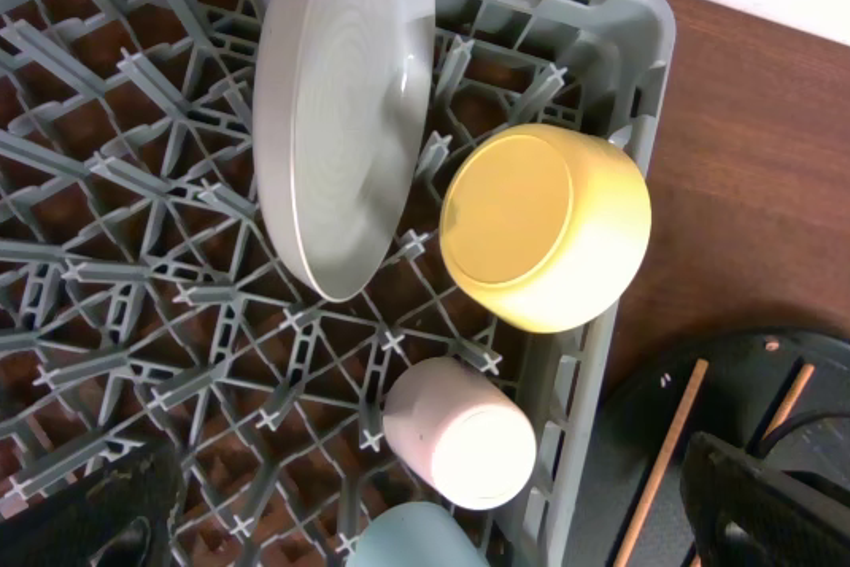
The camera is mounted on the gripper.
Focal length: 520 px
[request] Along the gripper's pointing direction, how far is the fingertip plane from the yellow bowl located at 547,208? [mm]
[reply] 171 mm
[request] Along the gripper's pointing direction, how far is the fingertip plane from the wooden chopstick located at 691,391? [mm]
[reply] 238 mm
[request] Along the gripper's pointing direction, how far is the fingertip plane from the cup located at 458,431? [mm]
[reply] 126 mm
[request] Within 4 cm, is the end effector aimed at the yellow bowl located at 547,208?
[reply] no
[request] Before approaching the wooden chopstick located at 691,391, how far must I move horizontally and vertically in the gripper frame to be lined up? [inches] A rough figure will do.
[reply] right: 8 in, down: 7 in
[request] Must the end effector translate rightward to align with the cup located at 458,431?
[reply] yes
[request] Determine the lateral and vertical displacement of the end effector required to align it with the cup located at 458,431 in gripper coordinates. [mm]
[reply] right: 11 mm, down: 106 mm
